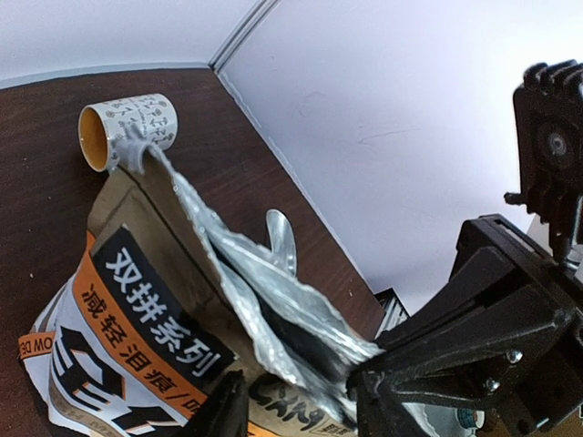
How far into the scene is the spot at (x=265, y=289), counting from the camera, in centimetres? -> Close to 8.9 cm.
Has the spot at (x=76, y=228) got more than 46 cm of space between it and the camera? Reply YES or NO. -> NO
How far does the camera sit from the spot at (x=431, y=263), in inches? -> Approximately 25.2 in.
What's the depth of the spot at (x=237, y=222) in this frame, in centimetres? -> Depth: 48.8 cm.
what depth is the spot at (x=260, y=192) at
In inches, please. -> Maybe 22.1 in.
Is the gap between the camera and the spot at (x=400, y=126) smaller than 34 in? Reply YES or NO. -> YES
